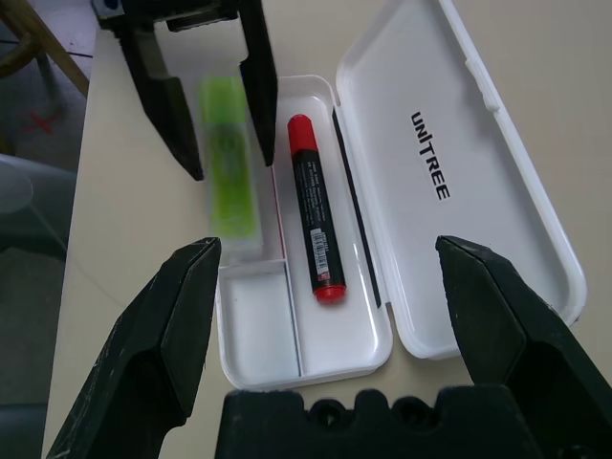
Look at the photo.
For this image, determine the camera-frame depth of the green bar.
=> ~8 in
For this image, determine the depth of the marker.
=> ~8 in
